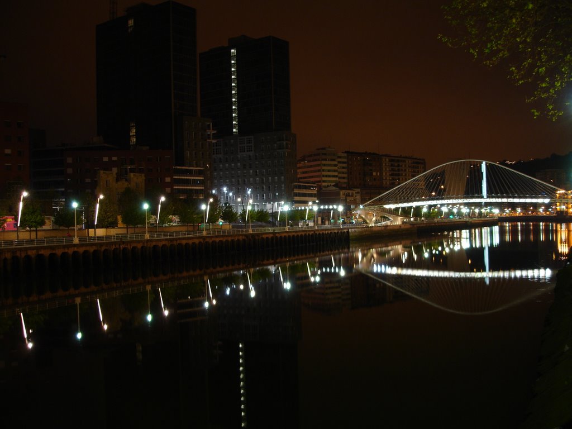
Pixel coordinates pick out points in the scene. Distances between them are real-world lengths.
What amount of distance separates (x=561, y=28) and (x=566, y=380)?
8899 mm

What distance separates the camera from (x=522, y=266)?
4734cm

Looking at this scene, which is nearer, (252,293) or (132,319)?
(132,319)

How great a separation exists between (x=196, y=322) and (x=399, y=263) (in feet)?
109

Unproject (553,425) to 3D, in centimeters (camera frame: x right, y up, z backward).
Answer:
(440, -347, -921)

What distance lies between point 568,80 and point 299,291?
76.8 feet

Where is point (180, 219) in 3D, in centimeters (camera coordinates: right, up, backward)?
(-1414, -71, -7519)

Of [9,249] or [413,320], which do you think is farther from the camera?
[9,249]

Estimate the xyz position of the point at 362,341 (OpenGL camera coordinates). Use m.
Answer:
(2.97, -4.93, -21.83)

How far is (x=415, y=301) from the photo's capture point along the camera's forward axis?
102 feet

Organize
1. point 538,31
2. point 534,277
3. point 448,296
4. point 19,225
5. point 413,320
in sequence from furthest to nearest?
point 19,225
point 534,277
point 448,296
point 413,320
point 538,31

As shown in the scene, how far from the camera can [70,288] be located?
36.3 meters

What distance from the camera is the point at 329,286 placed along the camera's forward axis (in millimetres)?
38688

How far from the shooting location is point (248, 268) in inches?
1969

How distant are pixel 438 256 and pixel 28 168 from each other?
171 feet

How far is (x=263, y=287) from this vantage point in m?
37.7

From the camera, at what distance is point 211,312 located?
28109 millimetres

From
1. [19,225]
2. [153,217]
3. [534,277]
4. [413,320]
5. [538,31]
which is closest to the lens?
[538,31]

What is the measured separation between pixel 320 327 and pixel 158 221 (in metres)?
47.2

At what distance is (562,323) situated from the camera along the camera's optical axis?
15.7 m

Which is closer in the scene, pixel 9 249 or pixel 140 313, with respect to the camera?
pixel 140 313

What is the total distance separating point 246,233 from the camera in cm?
6519

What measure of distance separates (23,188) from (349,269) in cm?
4033
